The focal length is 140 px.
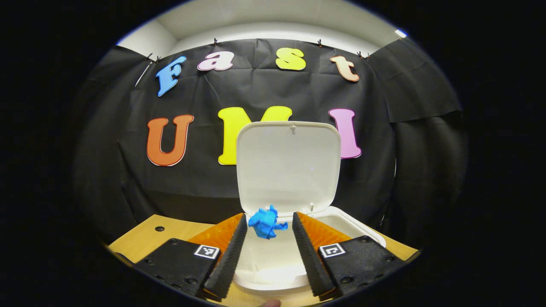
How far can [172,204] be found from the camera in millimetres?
514

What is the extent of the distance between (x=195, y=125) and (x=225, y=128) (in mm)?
158

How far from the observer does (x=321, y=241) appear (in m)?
0.07

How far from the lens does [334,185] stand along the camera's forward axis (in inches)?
8.92

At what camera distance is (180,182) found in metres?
0.53

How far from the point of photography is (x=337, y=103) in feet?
2.00

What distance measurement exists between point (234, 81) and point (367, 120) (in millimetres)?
774

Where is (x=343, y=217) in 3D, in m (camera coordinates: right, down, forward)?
(0.129, 0.123, 0.196)

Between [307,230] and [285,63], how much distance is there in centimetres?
84.7

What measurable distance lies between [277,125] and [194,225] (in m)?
0.63

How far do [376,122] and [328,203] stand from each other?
2.373 ft

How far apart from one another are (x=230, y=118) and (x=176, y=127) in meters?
0.29

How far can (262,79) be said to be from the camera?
0.60 m

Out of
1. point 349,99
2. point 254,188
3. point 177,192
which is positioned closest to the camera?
point 254,188

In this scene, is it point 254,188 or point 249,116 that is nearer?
point 254,188

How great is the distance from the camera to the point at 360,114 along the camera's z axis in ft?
2.02

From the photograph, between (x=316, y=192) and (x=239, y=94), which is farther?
(x=239, y=94)

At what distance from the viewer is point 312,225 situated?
104 millimetres

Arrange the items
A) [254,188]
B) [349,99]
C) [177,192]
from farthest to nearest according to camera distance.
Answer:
[349,99], [177,192], [254,188]

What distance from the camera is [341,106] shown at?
1.991ft

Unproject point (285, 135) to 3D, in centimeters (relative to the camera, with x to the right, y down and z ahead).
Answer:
(2.1, -3.8, 20.6)

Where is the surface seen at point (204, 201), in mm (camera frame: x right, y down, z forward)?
(-307, 234, 540)

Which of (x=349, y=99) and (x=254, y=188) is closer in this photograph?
(x=254, y=188)
